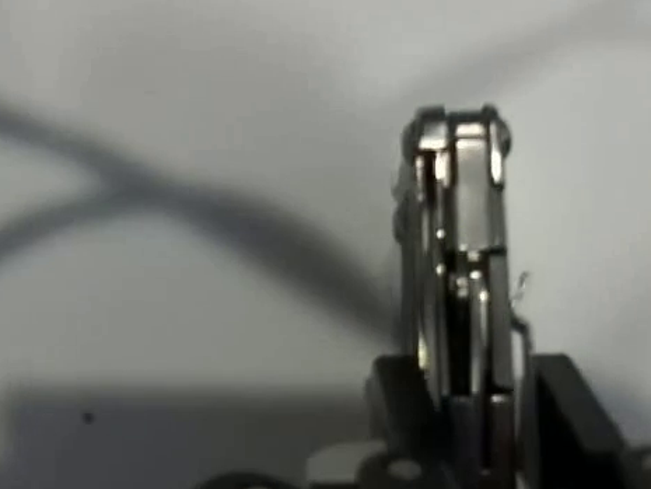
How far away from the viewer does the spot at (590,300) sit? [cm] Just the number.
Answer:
21.3
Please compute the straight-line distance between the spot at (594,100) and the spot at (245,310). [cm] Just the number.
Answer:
8.4
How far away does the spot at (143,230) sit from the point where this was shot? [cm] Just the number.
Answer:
18.9
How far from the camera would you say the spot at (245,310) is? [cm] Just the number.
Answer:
19.3
